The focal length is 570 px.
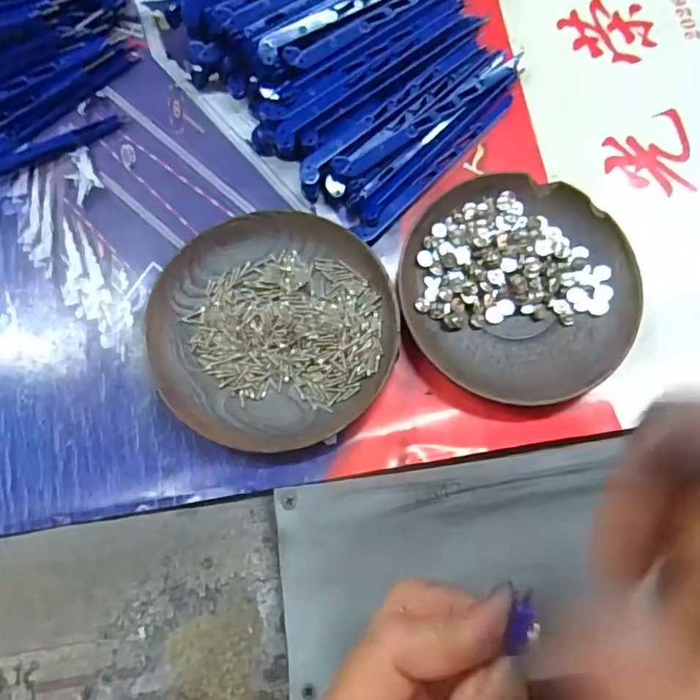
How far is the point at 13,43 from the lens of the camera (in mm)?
296

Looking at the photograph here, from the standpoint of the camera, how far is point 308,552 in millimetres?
254

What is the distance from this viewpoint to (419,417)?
0.903ft

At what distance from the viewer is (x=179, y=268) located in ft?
0.923

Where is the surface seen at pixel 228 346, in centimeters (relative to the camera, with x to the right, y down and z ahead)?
(-5.8, -0.2, 27.3)

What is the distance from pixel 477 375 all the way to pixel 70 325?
203 millimetres

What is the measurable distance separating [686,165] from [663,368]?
0.396ft

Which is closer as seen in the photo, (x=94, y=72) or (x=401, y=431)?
(x=401, y=431)

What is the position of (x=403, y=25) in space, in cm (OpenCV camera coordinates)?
(2.8, -17.1, 30.1)

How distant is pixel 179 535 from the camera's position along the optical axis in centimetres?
26.3

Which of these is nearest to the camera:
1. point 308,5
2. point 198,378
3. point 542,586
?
point 542,586

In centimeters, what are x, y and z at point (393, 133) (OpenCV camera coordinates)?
(2.3, -11.3, 29.8)

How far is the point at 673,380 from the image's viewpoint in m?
0.270

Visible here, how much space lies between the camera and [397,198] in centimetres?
30.0

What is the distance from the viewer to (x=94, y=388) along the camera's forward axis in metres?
0.277

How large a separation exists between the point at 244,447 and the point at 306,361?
5.0cm

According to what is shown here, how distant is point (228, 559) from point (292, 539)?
0.032 metres

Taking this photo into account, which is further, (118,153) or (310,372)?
(118,153)

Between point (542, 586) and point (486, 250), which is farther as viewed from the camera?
point (486, 250)

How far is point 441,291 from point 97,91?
0.725 ft

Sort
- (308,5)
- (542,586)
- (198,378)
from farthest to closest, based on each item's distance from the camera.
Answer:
1. (308,5)
2. (198,378)
3. (542,586)

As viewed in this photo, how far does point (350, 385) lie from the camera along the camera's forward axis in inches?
10.55

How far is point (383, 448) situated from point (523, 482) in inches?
2.54
